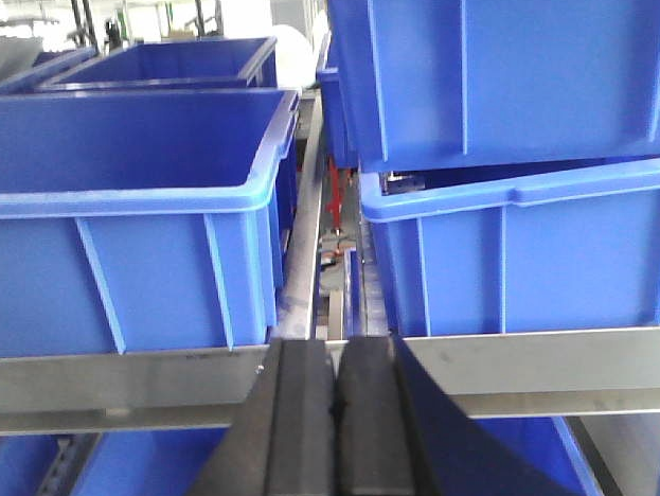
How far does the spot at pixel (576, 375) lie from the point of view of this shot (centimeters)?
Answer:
49.4
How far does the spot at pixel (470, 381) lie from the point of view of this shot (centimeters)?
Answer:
49.8
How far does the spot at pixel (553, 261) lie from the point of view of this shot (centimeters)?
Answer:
43.6
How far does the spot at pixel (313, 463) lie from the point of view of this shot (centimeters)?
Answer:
7.9
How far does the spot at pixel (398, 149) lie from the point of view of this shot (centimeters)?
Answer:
43.1
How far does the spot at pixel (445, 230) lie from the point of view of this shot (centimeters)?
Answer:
42.2
